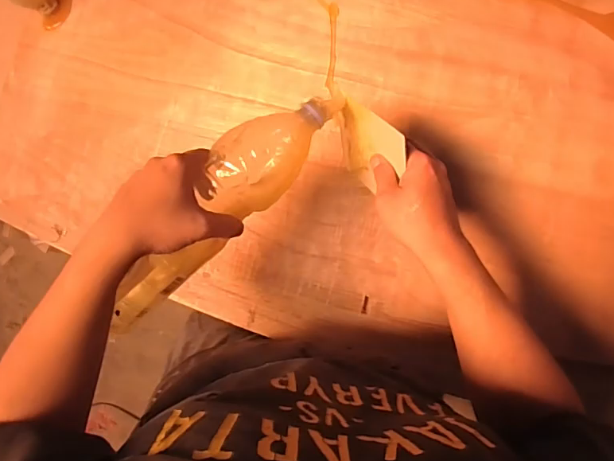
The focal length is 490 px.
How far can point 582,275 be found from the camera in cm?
61.8

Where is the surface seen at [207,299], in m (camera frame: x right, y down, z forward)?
(-0.150, 0.105, 0.727)

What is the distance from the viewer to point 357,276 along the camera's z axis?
684mm

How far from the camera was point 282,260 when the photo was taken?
2.318 feet

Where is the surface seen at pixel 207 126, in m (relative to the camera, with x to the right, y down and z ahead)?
(-0.156, -0.160, 0.738)

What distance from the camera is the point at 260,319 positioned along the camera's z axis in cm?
71.5

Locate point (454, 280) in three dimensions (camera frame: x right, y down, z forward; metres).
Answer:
(0.139, 0.048, 0.446)

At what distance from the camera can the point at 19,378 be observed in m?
0.33

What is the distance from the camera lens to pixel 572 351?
62.0 cm

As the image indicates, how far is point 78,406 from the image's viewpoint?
37.4 cm

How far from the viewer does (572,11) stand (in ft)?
2.10

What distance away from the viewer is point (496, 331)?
1.397 ft
